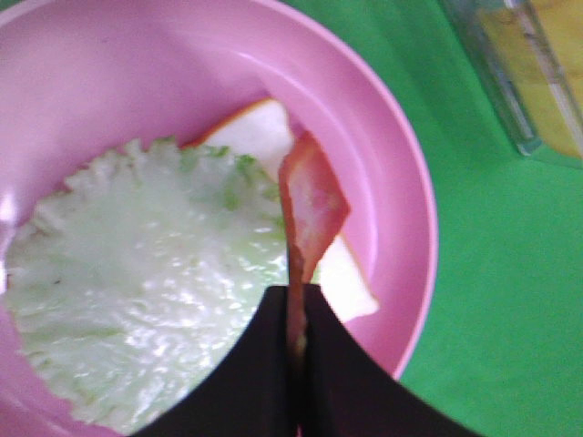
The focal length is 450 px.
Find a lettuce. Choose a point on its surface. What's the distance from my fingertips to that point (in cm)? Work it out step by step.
Where the fingertips would meet: pixel (289, 316), depth ~ 12.1 cm
Lettuce: pixel (146, 273), depth ~ 16.6 cm
Forward = object depth - fingertip depth = 16.6 - 12.1 = 4.5 cm
Right of the fingertips ~ -5.3 cm
Down from the fingertips ~ -0.4 cm
Total distance = sqrt(forward**2 + right**2 + down**2) = sqrt(4.5**2 + (-5.3)**2 + (-0.4)**2) = 7.0 cm
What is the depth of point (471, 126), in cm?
24.1
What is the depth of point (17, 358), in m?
0.174
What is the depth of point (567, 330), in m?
0.283
